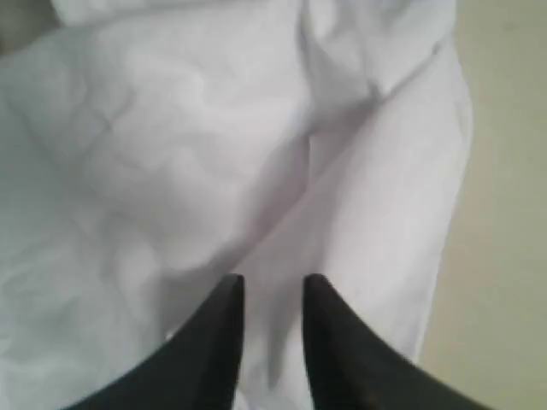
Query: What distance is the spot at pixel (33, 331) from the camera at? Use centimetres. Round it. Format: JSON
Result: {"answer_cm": 25}
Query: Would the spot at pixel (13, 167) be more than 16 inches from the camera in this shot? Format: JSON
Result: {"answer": false}
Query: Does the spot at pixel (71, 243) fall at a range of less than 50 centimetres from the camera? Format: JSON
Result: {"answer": true}
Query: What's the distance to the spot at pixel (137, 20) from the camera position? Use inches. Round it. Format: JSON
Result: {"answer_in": 8}
